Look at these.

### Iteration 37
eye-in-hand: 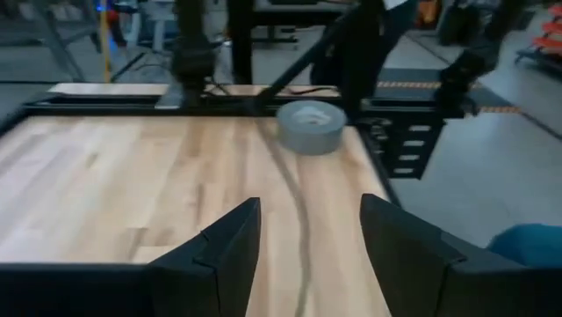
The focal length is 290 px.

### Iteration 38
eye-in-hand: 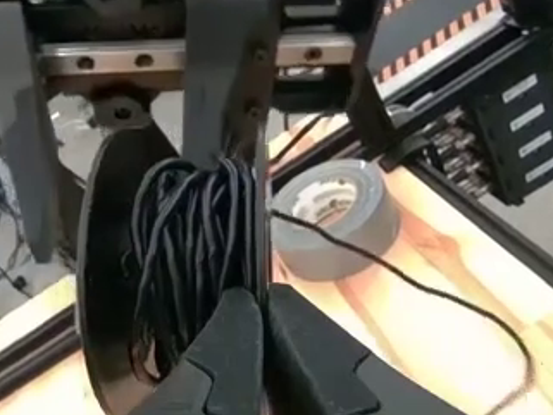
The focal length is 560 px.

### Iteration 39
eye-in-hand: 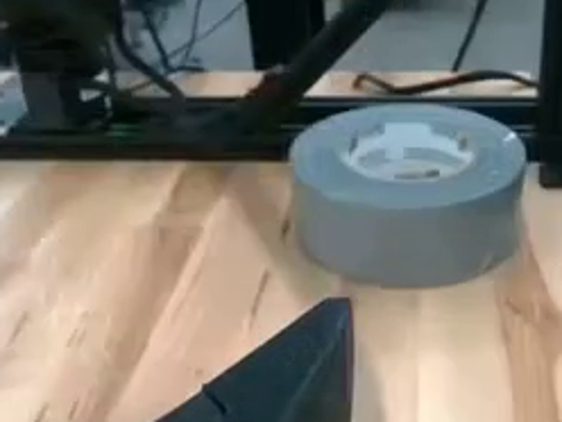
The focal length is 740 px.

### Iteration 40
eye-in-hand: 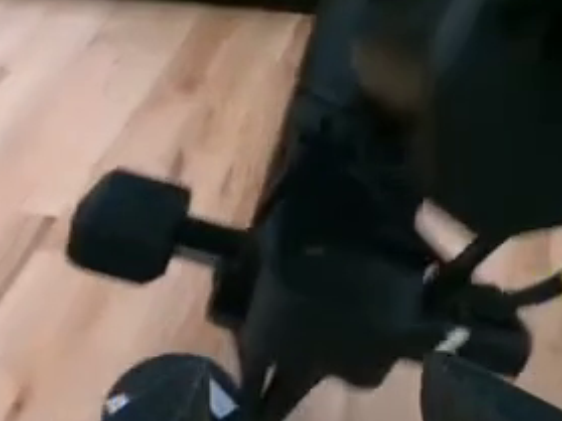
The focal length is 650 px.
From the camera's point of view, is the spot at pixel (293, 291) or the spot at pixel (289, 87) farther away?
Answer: the spot at pixel (289, 87)
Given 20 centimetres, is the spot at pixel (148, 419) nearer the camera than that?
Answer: yes
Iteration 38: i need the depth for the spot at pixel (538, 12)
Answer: 68.2 centimetres
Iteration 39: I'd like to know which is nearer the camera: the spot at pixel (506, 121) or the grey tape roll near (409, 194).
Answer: the grey tape roll near (409, 194)
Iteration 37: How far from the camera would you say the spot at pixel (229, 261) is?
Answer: 7.1 centimetres
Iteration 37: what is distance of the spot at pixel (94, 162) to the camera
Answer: 50.7 centimetres
